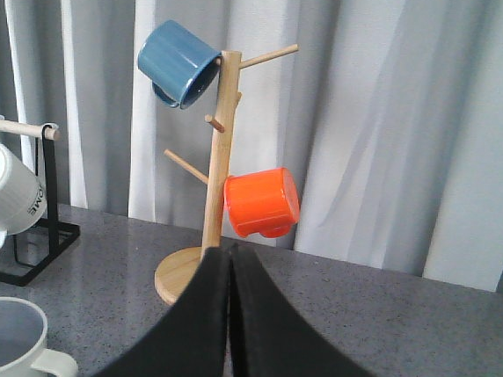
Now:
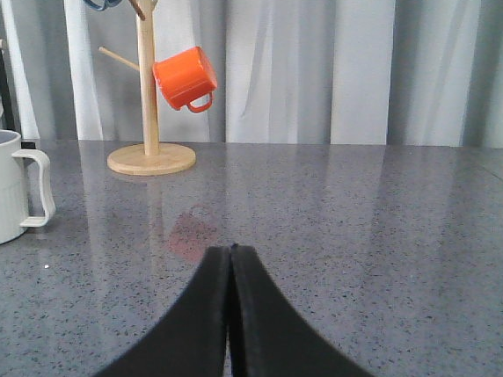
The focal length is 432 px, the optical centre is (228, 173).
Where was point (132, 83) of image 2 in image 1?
[196, 163]
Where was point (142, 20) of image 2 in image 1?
[221, 132]
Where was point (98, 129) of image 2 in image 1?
[151, 211]
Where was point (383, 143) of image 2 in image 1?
[492, 290]
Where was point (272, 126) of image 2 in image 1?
[353, 246]
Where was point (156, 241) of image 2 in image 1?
out of view
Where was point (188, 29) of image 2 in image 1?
[272, 125]
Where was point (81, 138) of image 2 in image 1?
[132, 216]
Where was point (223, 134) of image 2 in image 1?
[293, 238]
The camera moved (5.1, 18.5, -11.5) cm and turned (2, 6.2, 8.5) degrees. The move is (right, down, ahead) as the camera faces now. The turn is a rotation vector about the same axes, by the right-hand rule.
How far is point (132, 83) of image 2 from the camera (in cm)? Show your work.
Match in image 1: (196, 163)
Lens distortion: small
Without the rotation = (196, 163) rotated by (-2, -6.2, -8.5) degrees = (149, 186)
Disparity in y = 186 − 83 = 103 px
Pixels from centre = 186 − 173 = 13 px
Depth = (focal length × move down − pixels from centre × move ahead) ÷ disparity = (432 × 18.5 − 13 × (-11.5)) ÷ 103 = (7992 − (-149.5)) ÷ 103 = 8141.5 ÷ 103 = 79.0 cm
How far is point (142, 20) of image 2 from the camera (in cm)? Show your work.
Match in image 1: (221, 132)
Lens distortion: small
Without the rotation = (221, 132) rotated by (-2, -6.2, -8.5) degrees = (169, 152)
Disparity in y = 152 − 20 = 132 px
Pixels from centre = 152 − 173 = -21 px
Depth = (focal length × move down − pixels from centre × move ahead) ÷ disparity = (432 × 18.5 − (-21) × (-11.5)) ÷ 132 = (7992 − 241.5) ÷ 132 = 7750.5 ÷ 132 = 58.7 cm
